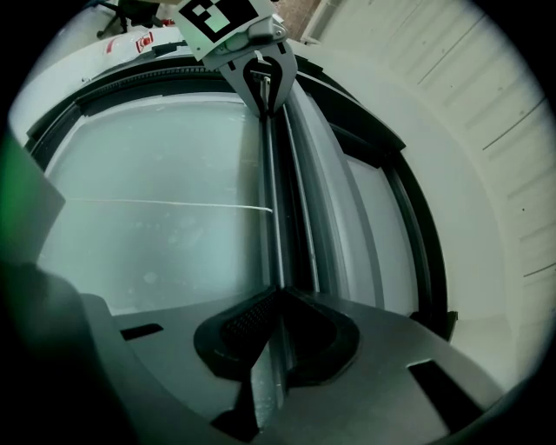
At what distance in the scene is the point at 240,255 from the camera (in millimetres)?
167

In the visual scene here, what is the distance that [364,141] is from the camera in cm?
46.3

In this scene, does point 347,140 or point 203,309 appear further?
point 347,140

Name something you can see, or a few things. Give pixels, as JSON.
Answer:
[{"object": "bar", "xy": [273, 200]}]

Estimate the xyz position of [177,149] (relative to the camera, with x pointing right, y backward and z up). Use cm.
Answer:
(-19.1, -18.6, 13.9)

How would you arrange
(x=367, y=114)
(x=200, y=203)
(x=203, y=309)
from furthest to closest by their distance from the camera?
(x=367, y=114) > (x=200, y=203) > (x=203, y=309)

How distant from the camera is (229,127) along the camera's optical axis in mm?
245

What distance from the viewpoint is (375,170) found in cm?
56.5

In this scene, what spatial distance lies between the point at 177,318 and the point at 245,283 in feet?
0.338

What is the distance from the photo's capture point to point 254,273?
6.46 inches

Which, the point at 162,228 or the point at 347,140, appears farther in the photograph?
the point at 347,140

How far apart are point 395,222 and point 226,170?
668mm

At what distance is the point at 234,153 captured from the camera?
223mm

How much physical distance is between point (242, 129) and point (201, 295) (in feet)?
1.056

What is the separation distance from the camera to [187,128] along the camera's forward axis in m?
0.209

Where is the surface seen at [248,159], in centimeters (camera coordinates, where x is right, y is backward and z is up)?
(-5.9, -22.7, 12.0)

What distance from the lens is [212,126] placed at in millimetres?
231

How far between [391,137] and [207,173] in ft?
2.478
